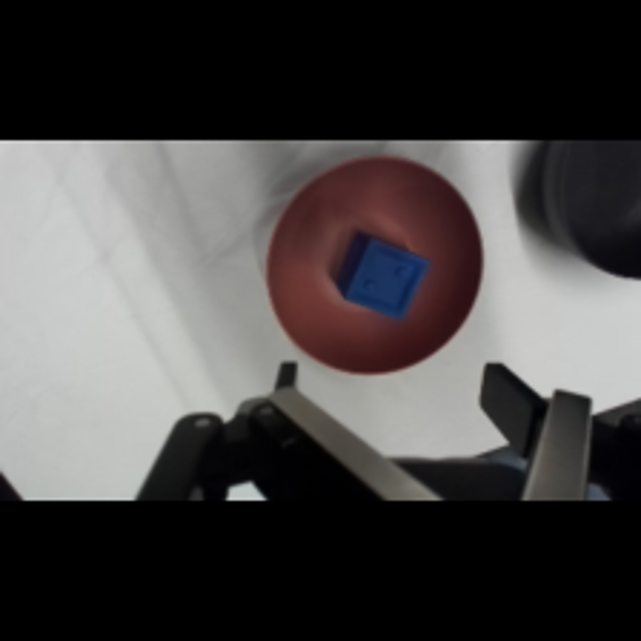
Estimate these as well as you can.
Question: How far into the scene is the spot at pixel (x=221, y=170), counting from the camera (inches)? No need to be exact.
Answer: 12in

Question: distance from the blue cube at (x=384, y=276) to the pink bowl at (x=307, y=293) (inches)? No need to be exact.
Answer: 3in

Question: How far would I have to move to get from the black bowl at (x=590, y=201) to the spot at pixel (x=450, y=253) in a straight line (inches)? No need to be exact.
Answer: 6in

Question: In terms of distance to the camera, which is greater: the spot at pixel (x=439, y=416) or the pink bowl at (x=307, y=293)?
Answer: the spot at pixel (x=439, y=416)

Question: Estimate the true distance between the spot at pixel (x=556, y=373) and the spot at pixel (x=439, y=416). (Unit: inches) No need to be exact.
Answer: 5in

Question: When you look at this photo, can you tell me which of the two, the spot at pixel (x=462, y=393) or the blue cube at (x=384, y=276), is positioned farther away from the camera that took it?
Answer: the spot at pixel (x=462, y=393)

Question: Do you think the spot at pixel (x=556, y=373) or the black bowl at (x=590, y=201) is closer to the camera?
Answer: the black bowl at (x=590, y=201)

